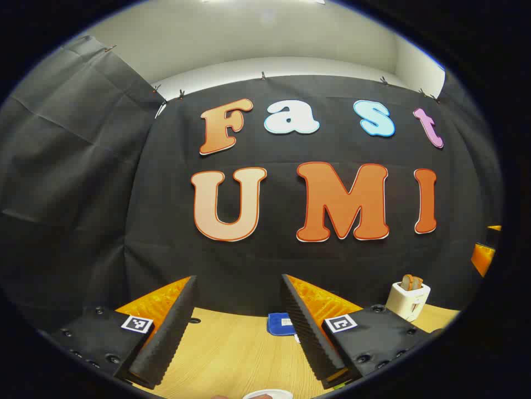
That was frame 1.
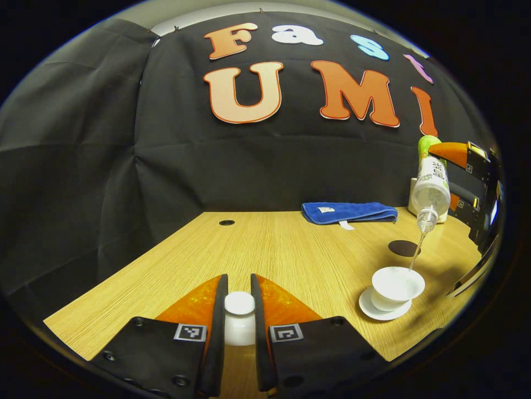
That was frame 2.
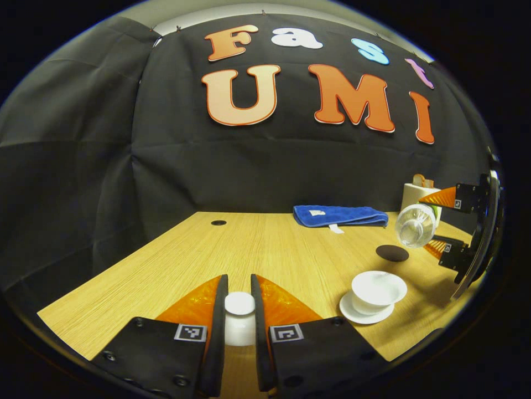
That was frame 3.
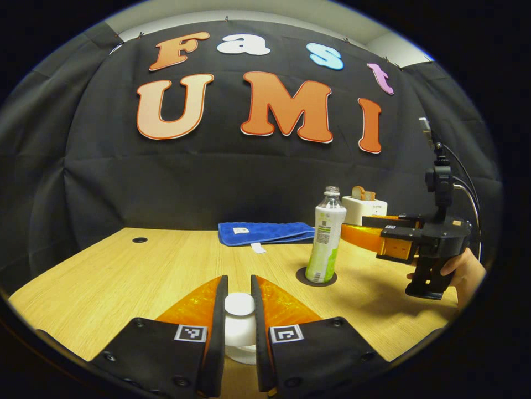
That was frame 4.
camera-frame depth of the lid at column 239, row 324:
8.4 centimeters.
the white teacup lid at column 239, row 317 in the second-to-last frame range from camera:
9.1 centimeters.
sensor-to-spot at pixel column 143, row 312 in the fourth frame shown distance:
17.6 centimeters.
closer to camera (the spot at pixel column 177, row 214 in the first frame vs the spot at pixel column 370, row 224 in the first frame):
The spot at pixel column 370, row 224 in the first frame.
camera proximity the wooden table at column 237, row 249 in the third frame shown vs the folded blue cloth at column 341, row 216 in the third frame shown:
The wooden table.
